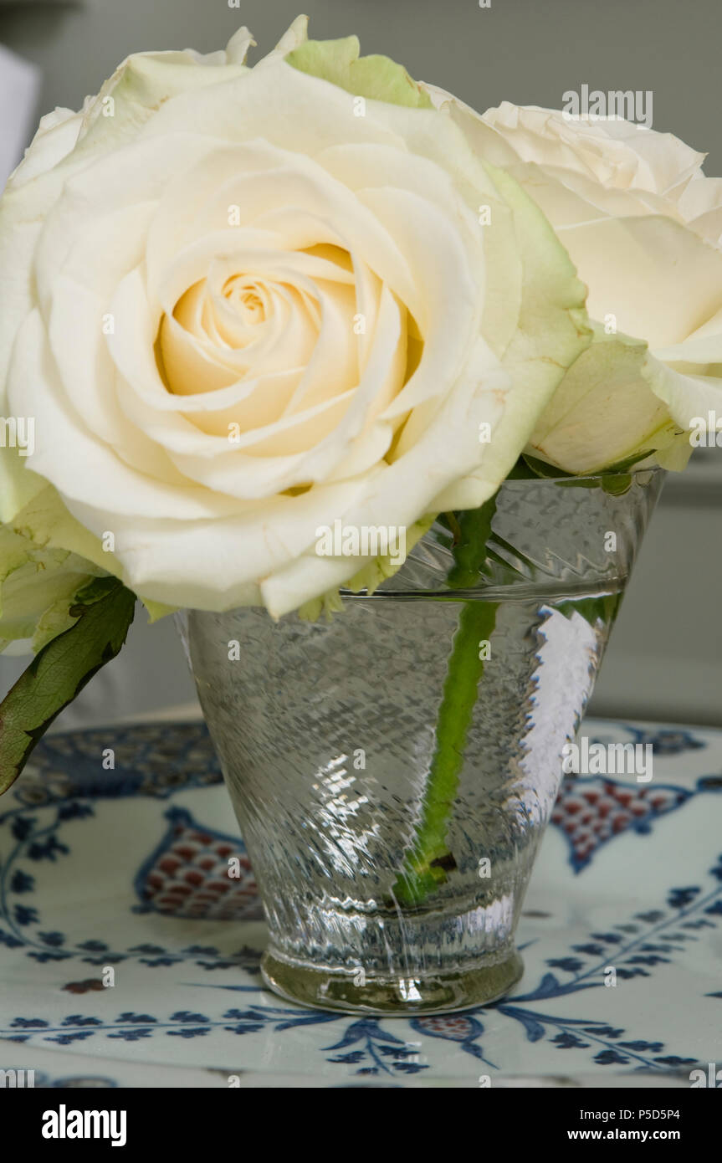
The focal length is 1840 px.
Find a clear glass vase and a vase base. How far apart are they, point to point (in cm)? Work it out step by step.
Clear glass vase: at (417, 745), depth ≈ 32.4 cm
Vase base: at (391, 989), depth ≈ 33.7 cm
Difference across the image ≈ 4.6 cm
Depth difference = 33.7 − 32.4 = 1.3 cm
Total distance = √(difference across the image² + depth difference²) = √(4.6² + 1.3²) = 4.8 cm
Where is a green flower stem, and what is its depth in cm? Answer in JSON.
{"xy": [447, 756], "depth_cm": 32.5}
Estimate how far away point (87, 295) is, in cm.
27.4
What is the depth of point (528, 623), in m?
0.33
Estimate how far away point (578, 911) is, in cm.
41.0
